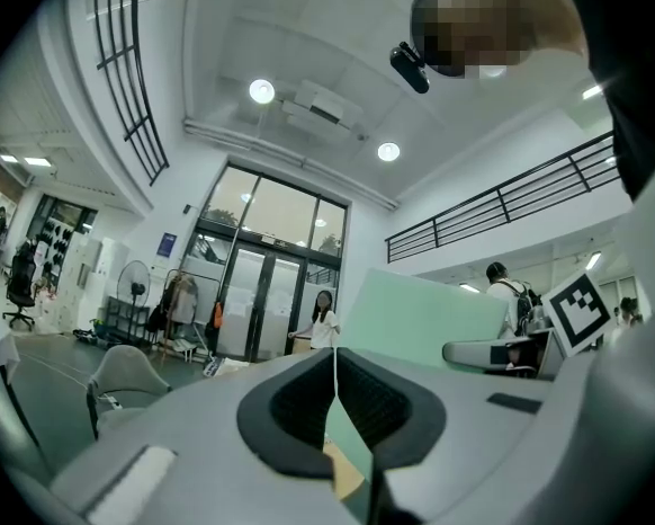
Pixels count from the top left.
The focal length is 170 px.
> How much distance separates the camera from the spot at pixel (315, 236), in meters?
4.07 meters
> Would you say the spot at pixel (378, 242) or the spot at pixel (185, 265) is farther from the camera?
the spot at pixel (378, 242)
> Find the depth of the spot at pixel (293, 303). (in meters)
3.43 meters
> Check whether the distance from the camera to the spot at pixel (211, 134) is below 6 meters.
yes
